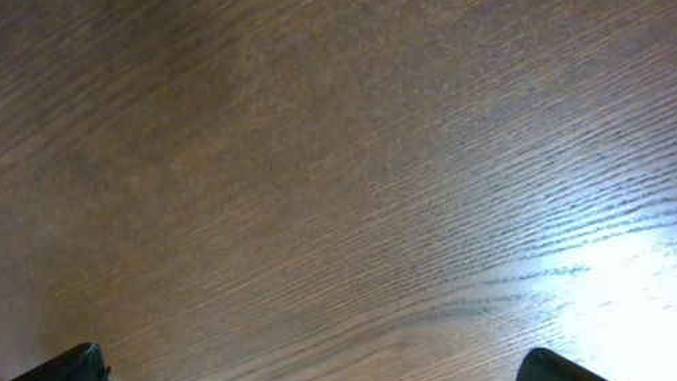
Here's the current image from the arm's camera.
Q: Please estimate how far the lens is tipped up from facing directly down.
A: 14°
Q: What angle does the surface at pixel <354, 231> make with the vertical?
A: 90°
